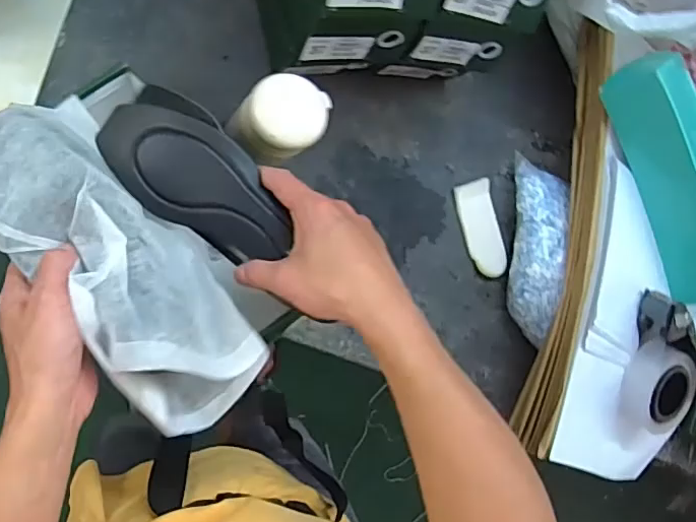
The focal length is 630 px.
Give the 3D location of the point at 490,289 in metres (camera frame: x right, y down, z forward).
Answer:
(0.191, 0.033, 0.813)

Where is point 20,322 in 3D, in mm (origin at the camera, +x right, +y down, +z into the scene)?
(-206, 37, 355)

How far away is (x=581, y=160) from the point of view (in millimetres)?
770

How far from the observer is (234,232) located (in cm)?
48.6

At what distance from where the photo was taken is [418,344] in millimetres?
409

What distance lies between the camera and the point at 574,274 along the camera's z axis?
28.61 inches

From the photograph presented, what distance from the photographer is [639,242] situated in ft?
2.331

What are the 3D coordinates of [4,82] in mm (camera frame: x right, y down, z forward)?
(-371, -217, 612)

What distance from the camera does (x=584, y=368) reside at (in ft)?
2.221

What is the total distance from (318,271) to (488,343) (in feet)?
1.462

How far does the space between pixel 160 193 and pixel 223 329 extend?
125mm

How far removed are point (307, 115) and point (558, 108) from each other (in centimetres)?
48.5

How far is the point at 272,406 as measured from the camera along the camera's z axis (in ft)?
2.357

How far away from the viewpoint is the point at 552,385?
69.4 centimetres

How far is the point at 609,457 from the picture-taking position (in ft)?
2.394
